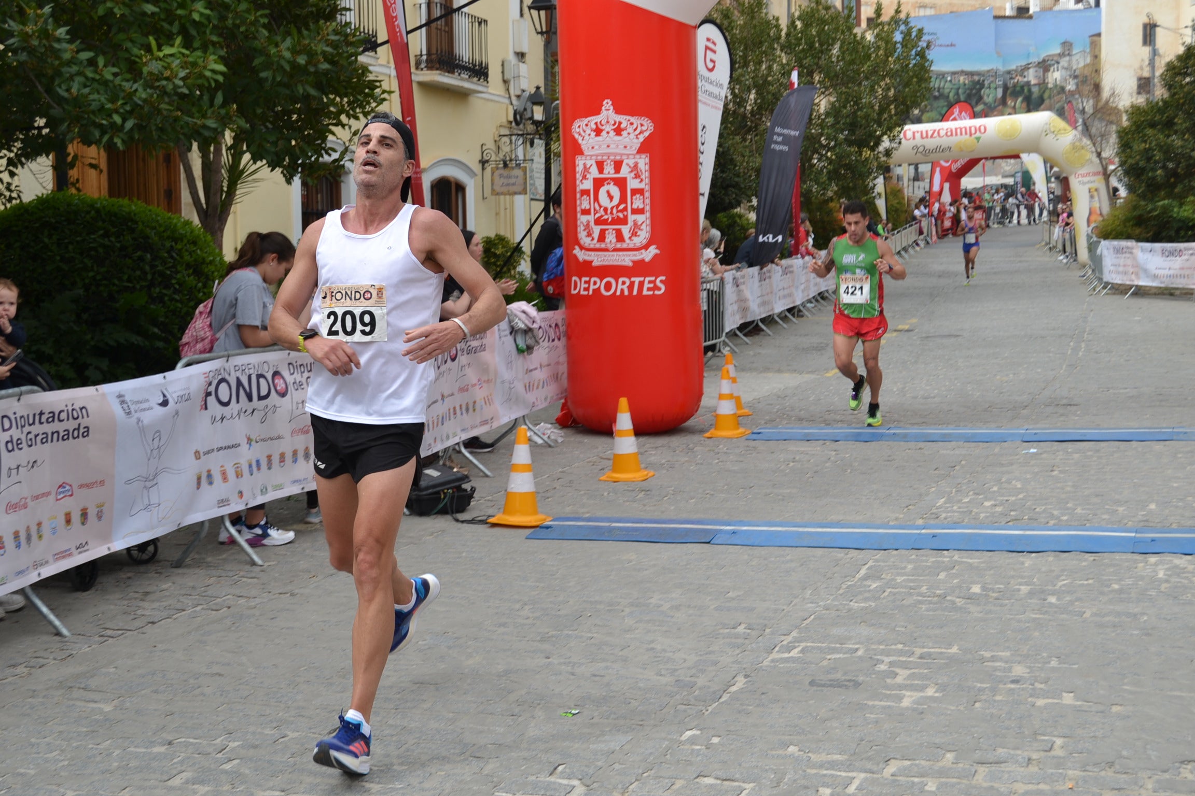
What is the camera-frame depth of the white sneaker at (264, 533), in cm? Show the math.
Edges: (240, 534), (292, 531)
True size across the line of sight ≈ 30.5 cm
Size in pixels = sqrt((292 - 240)^2 + (534 - 531)^2) = 52 px
Focal length ≈ 1310 px
Distance = focal length * true size / size in pixels = 1310 * 30.5 / 52 = 768.4 cm
